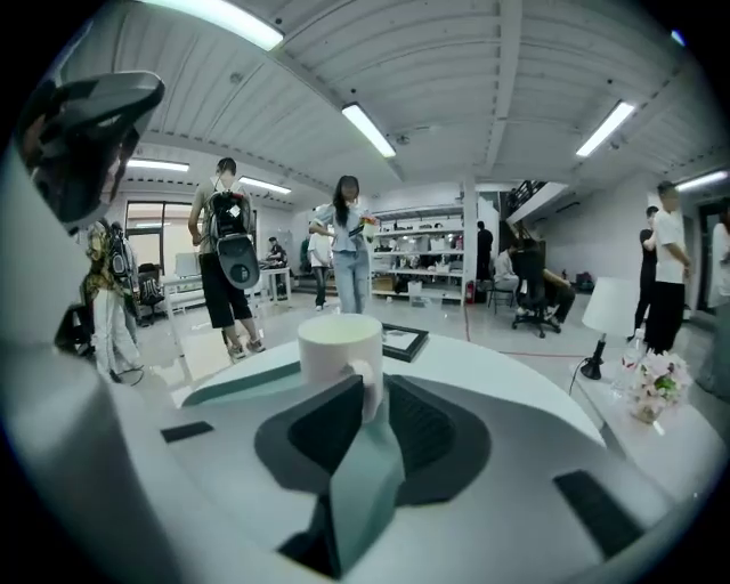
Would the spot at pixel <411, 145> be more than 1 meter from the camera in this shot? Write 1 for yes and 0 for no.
1
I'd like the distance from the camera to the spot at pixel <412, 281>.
Approximately 3.69 meters.
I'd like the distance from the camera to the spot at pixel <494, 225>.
I'd estimate 4.44 meters.
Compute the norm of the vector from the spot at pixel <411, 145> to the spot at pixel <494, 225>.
My estimate is 3.75 meters.
